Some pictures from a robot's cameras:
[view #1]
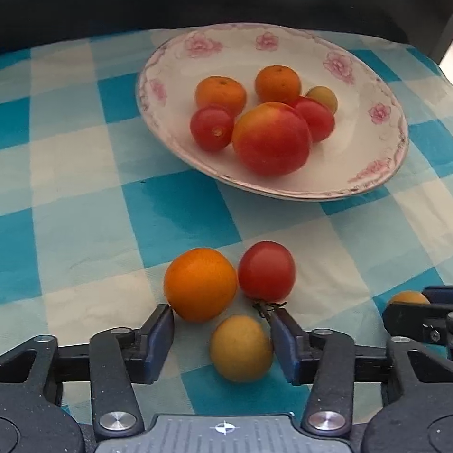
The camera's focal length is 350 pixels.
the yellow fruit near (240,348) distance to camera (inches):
5.4
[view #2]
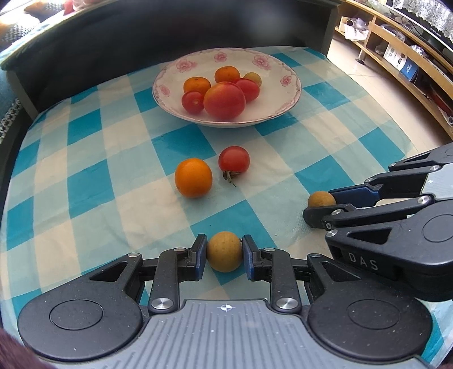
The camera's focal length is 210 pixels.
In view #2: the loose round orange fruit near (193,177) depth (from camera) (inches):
6.6
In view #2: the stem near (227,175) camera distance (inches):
7.4
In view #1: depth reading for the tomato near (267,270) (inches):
6.4
